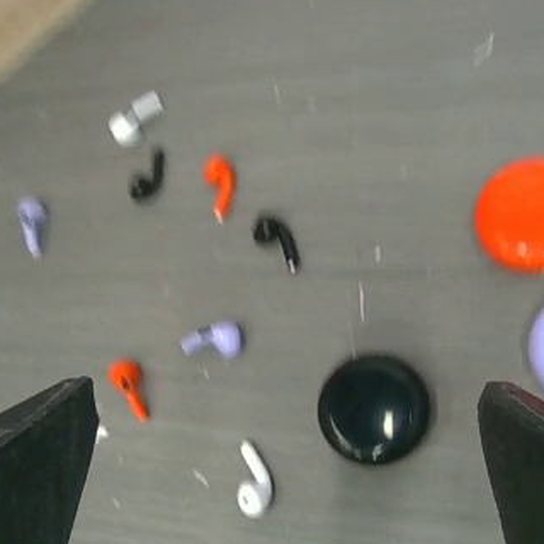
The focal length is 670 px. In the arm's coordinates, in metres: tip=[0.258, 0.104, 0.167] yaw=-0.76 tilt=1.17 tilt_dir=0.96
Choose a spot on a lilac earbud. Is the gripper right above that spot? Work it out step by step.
Lilac earbud: pixel (223, 334)
Spot straight below the gripper: (403, 442)
Gap right in the picture ≈ -0.086 m
Gap up in the picture ≈ 0.054 m
Picture right, in the arm's axes = (cos(yaw), sin(yaw)) = (cos(-0.76), sin(-0.76)) = (0.725, -0.689)
Picture up, in the arm's axes = (-sin(yaw), cos(yaw)) = (0.689, 0.725)
Move = gap right × picture right + gap up × picture up = -0.086 × (0.725, -0.689) + 0.054 × (0.689, 0.725) = (-0.025, 0.098) m
New position = tip + move = (0.258, 0.104) + (-0.025, 0.098) = (0.233, 0.202) m
Distance to move = √((-0.025)² + 0.098²) = 0.101 m
Lined up (within 0.02 m)? 0.101 ≥ 0.02, so no
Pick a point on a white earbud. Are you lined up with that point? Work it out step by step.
White earbud: pixel (254, 495)
Spot straight below the gripper: (403, 442)
Gap right in the picture ≈ -0.070 m
Gap up in the picture ≈ -0.021 m
Picture right, in the arm's axes = (cos(yaw), sin(yaw)) = (cos(-0.76), sin(-0.76)) = (0.725, -0.689)
Picture up, in the arm's axes = (-sin(yaw), cos(yaw)) = (0.689, 0.725)
Move = gap right × picture right + gap up × picture up = -0.070 × (0.725, -0.689) + (-0.021) × (0.689, 0.725) = (-0.065, 0.033) m
New position = tip + move = (0.258, 0.104) + (-0.065, 0.033) = (0.193, 0.137) m
Distance to move = √((-0.065)² + 0.033²) = 0.073 m
Lined up (within 0.02 m)? 0.073 ≥ 0.02, so no
